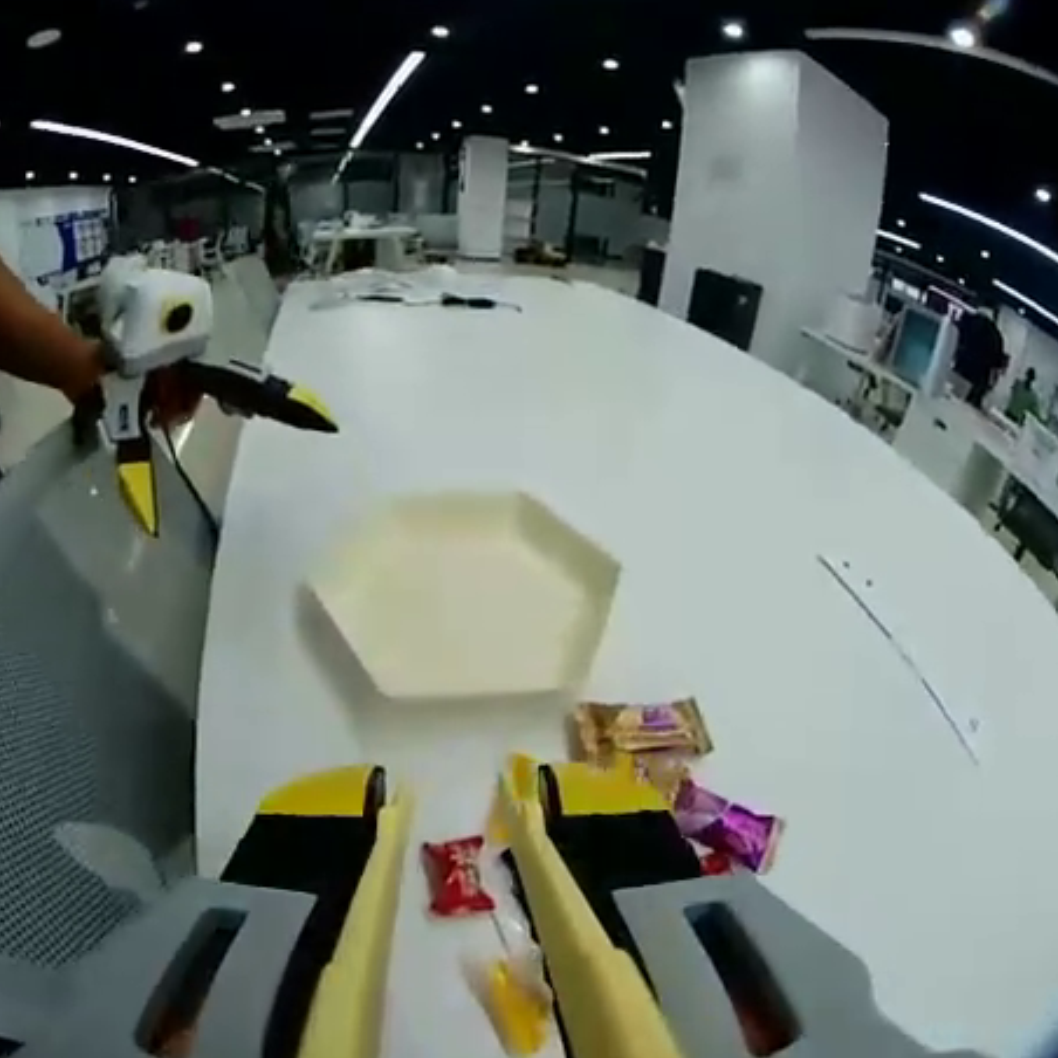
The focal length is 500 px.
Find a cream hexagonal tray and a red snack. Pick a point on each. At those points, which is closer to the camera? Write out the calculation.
Cream hexagonal tray: pixel (462, 595), depth ≈ 36.1 cm
Red snack: pixel (452, 867), depth ≈ 20.6 cm
Depths: 20.6 < 36.1
Answer: red snack
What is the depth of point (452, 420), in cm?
60.4
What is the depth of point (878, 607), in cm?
37.4
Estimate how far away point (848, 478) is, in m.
0.594
